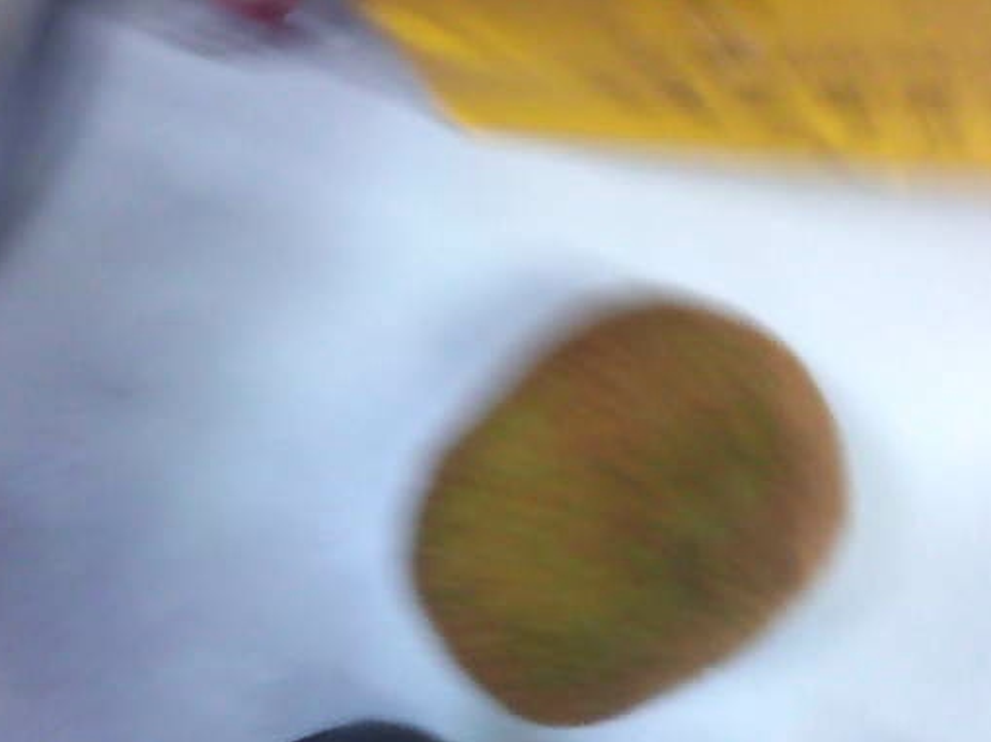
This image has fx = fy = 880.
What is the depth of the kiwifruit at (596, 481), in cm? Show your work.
Real size ≈ 5.0 cm
Edge pixels: (507, 392), (754, 638)
Size in the image = √((754 − 507)² + (638 − 392)²) = 349 px
Distance = focal length × real size ÷ size in the image = 880 × 5.0 ÷ 349 = 12.6 cm
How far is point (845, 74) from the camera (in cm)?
12.6
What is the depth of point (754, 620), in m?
0.127
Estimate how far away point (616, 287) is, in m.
0.172
